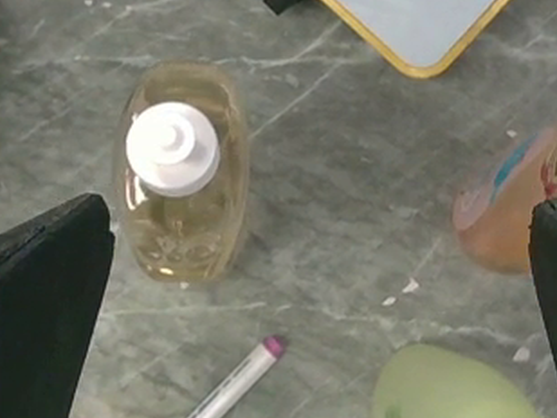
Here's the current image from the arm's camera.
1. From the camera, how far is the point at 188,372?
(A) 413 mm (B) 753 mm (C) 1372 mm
A
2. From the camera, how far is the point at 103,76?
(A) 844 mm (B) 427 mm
B
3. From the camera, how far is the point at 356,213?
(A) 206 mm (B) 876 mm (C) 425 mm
C
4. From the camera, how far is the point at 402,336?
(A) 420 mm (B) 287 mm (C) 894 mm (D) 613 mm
A
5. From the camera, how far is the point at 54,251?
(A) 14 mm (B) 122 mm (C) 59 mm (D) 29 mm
B
